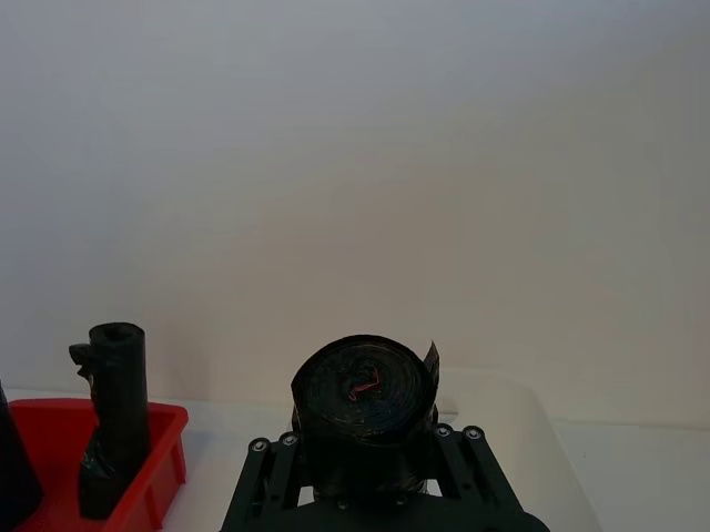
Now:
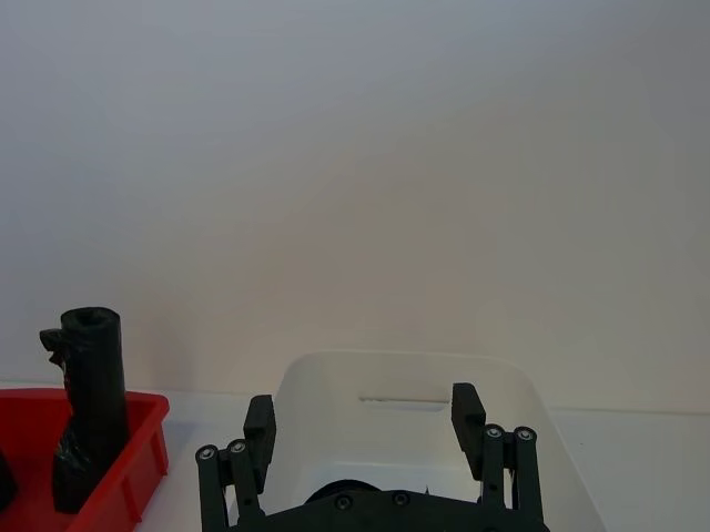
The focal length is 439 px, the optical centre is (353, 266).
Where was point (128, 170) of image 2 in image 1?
[148, 189]
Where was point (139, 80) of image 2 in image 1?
[161, 105]
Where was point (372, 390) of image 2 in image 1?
hidden
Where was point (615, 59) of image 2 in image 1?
[616, 86]
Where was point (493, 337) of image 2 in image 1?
[499, 350]
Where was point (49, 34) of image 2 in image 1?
[77, 63]
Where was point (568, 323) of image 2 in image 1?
[572, 336]
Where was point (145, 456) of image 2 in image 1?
[166, 465]
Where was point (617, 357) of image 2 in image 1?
[620, 369]
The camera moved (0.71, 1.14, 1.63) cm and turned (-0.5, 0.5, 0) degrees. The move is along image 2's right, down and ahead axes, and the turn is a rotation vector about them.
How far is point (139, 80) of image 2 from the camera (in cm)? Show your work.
Match in image 1: (161, 105)
Lens distortion: small
Corrected for the turn = (161, 105) rotated by (0.5, -0.5, 0) degrees = (156, 100)
Parallax in y = 100 - 80 = 20 px
Pixels from centre = 100 - 266 = -166 px
Depth = (focal length · move down - pixels from centre · move ahead) / parallax = (439 · 1.14 - (-166) · 1.63) / 20 = (500.46 - (-270.58)) / 20 = 771.04 / 20 = 38.6 cm
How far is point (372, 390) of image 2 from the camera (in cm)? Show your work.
Match in image 1: hidden, so can't triangulate
Depth by eye ≈ 37.4 cm
